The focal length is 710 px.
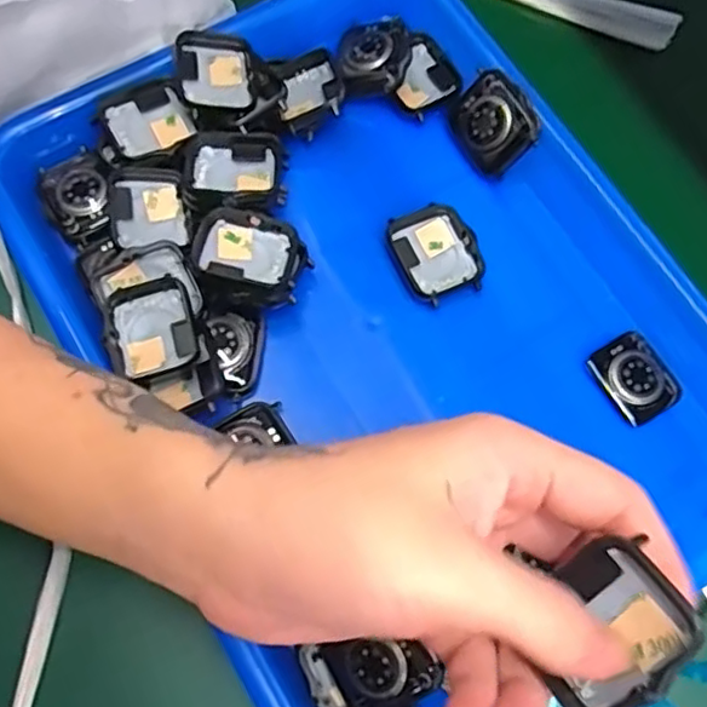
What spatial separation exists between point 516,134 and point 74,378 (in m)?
0.24

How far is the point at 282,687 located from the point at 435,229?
216 mm

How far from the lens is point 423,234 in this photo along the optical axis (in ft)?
1.14

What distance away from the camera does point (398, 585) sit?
0.17 metres

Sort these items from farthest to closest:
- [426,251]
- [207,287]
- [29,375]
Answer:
[426,251] → [207,287] → [29,375]

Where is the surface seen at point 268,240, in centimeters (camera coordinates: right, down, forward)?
(-3.9, -5.1, 32.2)

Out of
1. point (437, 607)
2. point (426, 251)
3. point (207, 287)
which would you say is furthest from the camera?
point (426, 251)

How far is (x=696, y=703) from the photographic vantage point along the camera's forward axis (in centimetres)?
29.2

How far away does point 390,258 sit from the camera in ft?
1.12

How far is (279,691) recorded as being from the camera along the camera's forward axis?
267mm

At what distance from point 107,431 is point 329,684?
150 millimetres

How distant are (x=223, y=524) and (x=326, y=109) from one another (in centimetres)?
22.7

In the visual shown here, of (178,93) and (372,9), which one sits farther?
(372,9)

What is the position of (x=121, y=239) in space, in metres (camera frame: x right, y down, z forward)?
(-0.106, -0.052, 0.321)

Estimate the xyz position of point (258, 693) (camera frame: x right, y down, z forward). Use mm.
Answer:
(-36, 129, 263)

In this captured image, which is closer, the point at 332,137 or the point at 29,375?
the point at 29,375

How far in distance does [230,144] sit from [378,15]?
0.12 metres

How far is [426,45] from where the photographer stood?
376 mm

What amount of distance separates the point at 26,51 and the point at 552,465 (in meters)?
0.29

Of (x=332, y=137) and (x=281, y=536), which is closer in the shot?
(x=281, y=536)

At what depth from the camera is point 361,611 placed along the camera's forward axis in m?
0.17

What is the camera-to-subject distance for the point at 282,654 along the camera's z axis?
0.28m

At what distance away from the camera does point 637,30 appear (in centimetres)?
40.1
